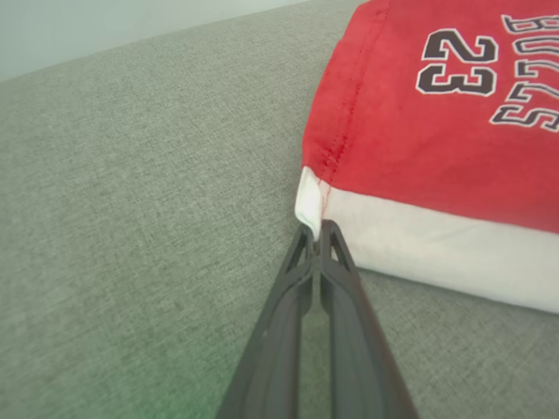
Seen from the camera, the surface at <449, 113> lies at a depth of 4 inches.
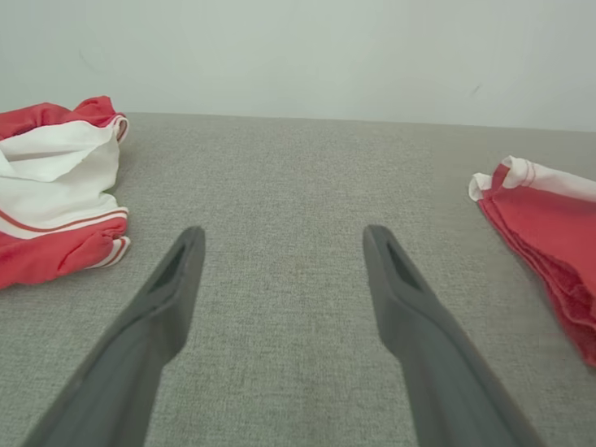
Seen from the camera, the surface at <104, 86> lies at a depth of 23 inches.
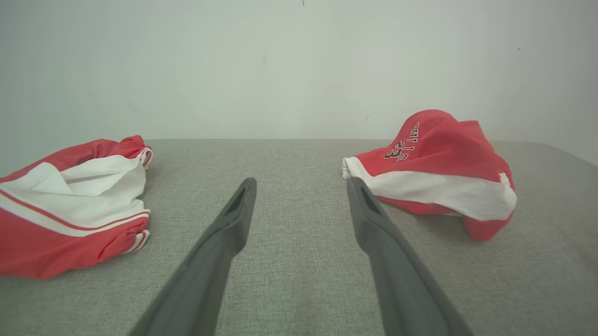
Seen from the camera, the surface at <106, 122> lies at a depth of 22 inches.
